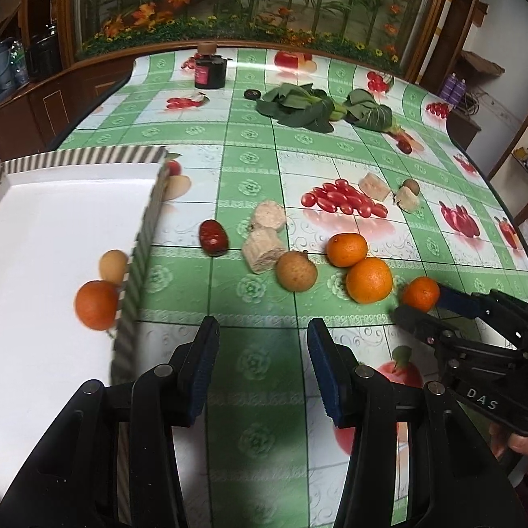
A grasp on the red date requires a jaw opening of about 0.02 m.
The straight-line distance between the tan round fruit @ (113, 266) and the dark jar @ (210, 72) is 0.38 m.
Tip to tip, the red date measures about 0.03 m.
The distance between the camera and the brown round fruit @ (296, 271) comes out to 0.16 m.
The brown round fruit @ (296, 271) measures 0.03 m across.
